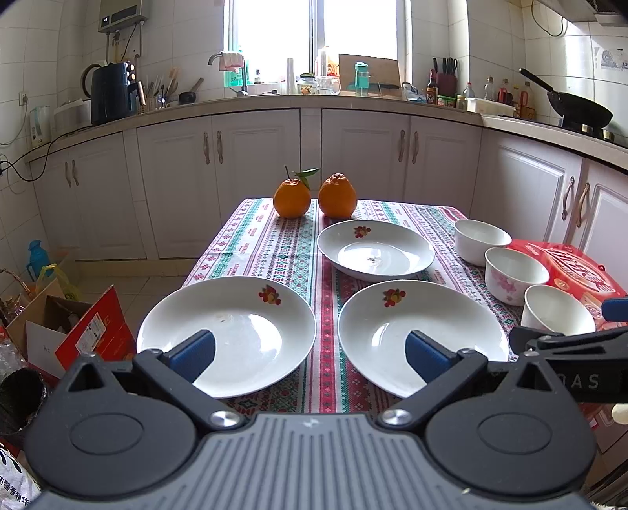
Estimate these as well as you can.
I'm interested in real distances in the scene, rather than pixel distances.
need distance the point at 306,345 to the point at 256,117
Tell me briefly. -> It comes to 1080 mm.
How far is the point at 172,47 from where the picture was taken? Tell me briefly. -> It's about 1223 mm away.
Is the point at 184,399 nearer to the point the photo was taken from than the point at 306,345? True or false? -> True
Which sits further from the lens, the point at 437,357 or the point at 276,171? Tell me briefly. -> It's the point at 276,171.
